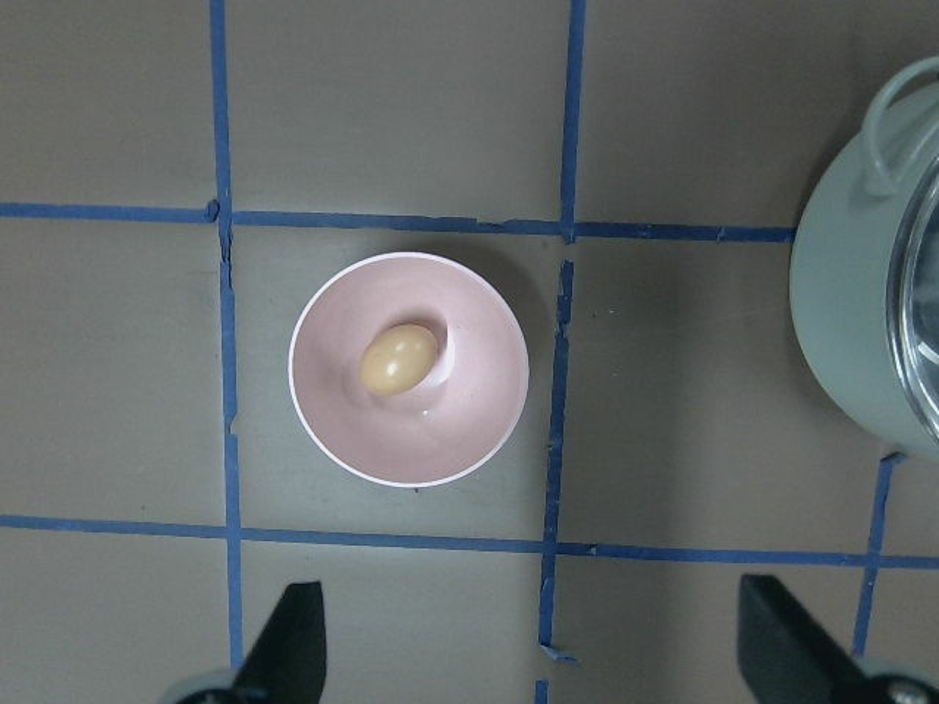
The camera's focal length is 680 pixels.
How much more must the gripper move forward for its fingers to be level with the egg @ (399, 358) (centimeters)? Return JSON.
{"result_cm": 29.6}
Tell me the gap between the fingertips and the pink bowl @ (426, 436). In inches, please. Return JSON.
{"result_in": 12.7}
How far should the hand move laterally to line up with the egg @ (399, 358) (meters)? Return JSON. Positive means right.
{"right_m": -0.062}
